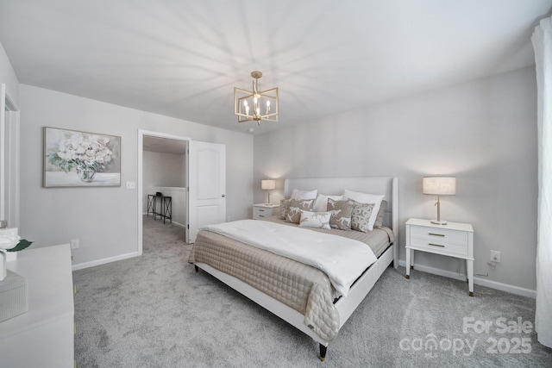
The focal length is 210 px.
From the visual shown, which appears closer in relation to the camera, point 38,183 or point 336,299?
point 336,299

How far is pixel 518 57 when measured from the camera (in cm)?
204

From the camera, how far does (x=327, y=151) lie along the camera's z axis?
381 centimetres

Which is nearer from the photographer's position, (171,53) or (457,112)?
(171,53)

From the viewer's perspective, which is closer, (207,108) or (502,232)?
(502,232)

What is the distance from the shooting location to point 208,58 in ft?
6.62

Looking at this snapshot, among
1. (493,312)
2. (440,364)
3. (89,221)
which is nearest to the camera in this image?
(440,364)

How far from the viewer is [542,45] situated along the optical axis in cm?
158

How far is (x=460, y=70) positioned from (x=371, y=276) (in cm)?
238

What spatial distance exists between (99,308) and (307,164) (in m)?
3.49

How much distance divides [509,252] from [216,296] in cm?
317

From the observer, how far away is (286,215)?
3.31 metres

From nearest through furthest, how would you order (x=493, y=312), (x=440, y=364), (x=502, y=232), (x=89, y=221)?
(x=440, y=364)
(x=493, y=312)
(x=502, y=232)
(x=89, y=221)

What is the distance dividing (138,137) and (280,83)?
2.51 m

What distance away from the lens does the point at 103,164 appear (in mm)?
3086

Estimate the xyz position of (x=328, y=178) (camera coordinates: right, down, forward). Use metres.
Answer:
(0.92, -0.09, 3.70)

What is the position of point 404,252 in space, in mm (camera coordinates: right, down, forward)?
(1796, 961, 2934)

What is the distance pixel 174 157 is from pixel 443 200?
8.21 m

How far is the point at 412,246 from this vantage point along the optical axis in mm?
2529

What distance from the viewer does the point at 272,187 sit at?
444 centimetres

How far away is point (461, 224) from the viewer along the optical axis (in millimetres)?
2461

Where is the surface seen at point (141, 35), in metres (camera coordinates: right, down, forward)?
(-1.10, -1.21, 1.72)

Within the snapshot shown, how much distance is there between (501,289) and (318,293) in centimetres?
235
